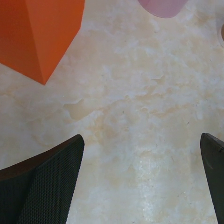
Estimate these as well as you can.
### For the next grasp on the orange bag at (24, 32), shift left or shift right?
left

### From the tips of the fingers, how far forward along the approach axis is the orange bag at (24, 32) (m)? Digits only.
0.07

